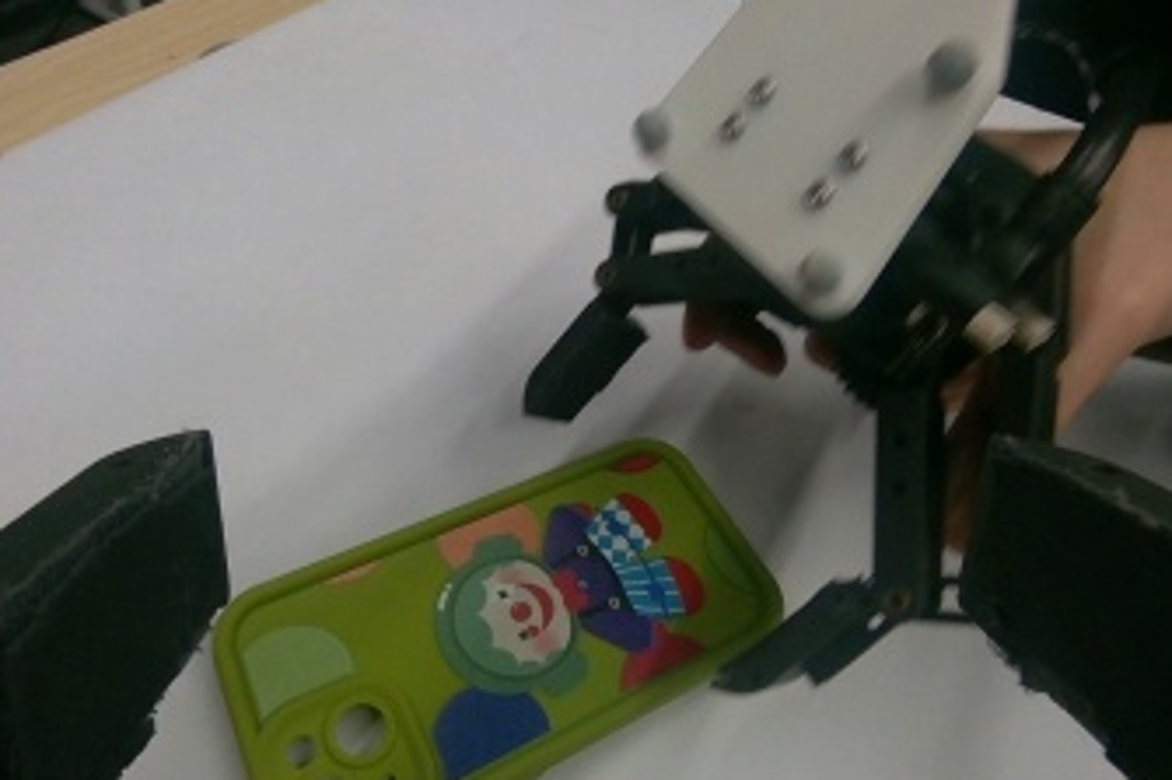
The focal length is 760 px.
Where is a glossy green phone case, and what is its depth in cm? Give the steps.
Pixel: (435, 662)
Edges: (242, 746), (747, 548)
Span in the image = sqrt((747 - 242)^2 + (746 - 548)^2) = 542 px
True span ≈ 14.9 cm
Depth = focal length * true span / span in the image = 760 * 14.9 / 542 = 20.9 cm
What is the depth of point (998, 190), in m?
0.16
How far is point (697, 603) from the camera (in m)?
0.22
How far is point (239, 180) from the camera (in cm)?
32.8
